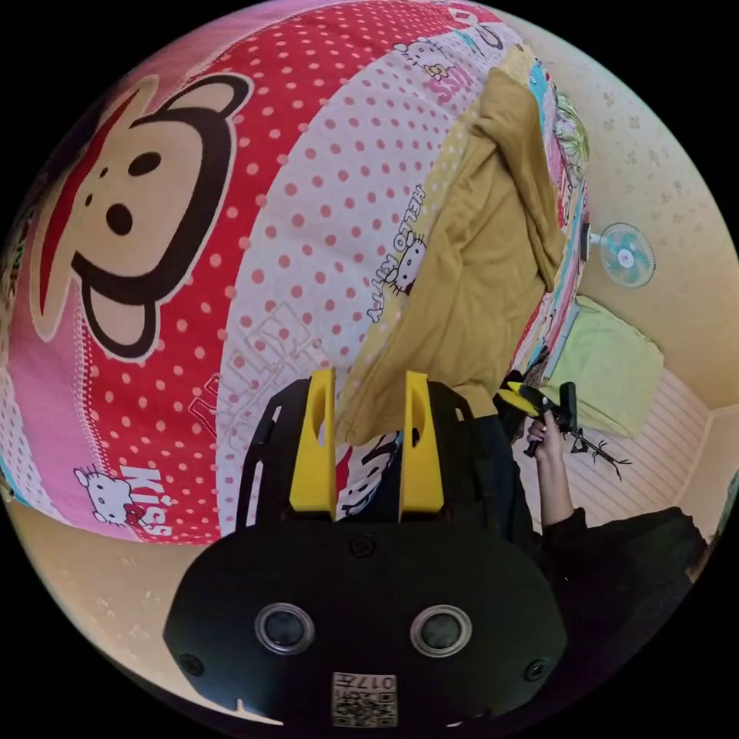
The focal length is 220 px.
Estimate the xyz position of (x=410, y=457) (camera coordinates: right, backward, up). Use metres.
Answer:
(0.014, -0.076, -0.030)

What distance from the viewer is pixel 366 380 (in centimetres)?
17.4

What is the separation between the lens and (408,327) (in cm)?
16.6

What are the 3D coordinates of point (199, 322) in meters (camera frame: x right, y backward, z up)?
(-0.091, -0.092, 0.029)

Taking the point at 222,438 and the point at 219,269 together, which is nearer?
the point at 219,269

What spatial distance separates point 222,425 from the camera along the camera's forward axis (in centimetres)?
12.4

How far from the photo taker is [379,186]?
109 mm

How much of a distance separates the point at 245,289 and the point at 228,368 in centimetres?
4.7

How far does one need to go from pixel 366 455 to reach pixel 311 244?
221mm

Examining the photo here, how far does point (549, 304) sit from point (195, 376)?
0.776m

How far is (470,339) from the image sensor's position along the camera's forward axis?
0.258 meters

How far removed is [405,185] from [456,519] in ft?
0.624

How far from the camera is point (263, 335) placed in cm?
11.7

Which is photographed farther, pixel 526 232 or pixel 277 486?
pixel 526 232

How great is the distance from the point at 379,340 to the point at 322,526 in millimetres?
141

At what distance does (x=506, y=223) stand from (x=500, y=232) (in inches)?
0.97

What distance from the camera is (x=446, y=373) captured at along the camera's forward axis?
0.249m

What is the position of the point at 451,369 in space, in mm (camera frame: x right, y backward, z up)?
(97, -254, 8)

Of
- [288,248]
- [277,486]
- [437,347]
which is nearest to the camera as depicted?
[277,486]

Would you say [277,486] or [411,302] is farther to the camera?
[411,302]

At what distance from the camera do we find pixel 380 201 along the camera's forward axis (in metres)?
0.115

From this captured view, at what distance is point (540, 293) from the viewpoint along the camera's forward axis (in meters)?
0.356

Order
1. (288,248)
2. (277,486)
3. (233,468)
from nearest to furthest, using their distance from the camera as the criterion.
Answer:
(277,486) → (288,248) → (233,468)
